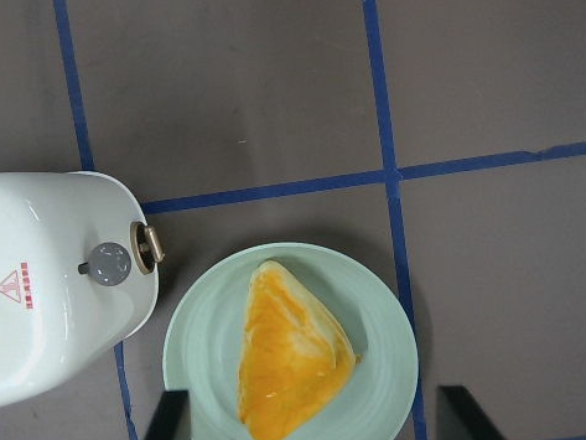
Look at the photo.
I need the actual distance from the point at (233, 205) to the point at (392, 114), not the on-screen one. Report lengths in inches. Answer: I get 5.7 in.
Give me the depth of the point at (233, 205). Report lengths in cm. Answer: About 46.2 cm.
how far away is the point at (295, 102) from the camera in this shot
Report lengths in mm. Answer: Depth: 451 mm.
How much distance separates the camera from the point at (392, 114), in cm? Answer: It's about 45.1 cm away.
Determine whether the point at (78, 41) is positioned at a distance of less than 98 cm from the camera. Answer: Yep.
